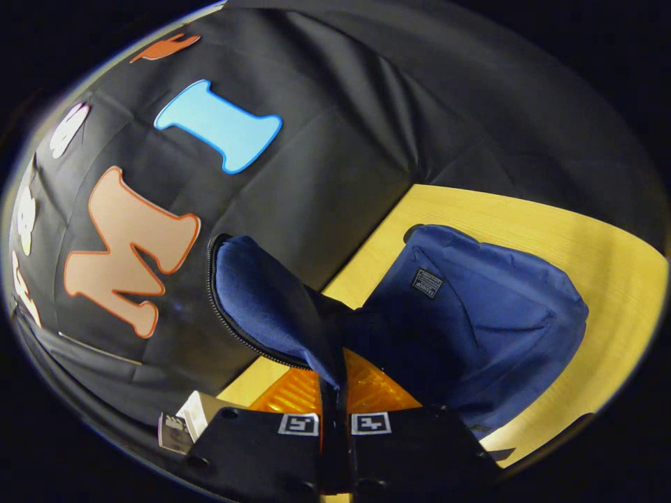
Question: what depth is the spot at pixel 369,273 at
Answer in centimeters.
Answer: It's about 48.1 cm away.

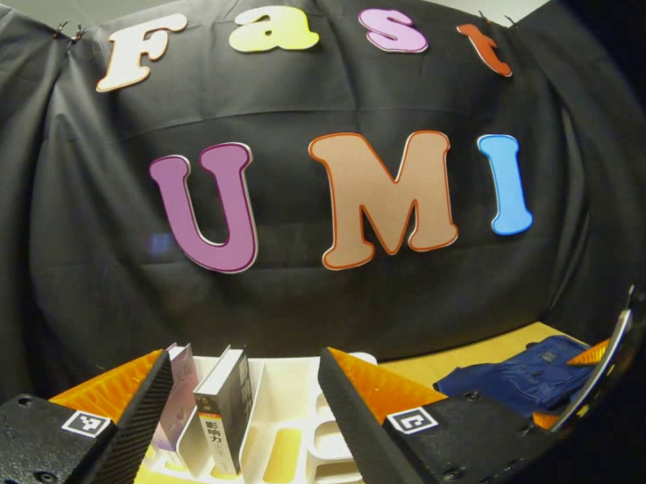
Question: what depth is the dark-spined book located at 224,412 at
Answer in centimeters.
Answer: It's about 26.9 cm away.

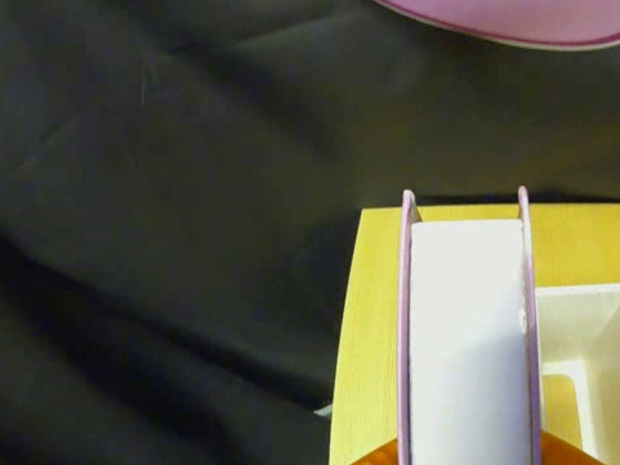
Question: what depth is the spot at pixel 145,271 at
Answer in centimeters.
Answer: It's about 46.4 cm away.

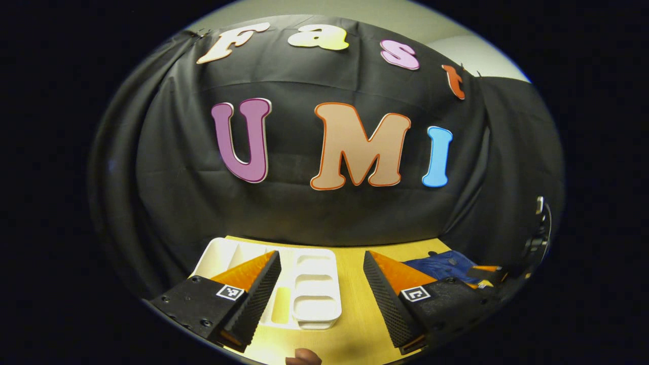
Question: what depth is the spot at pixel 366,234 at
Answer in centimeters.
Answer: It's about 64.2 cm away.

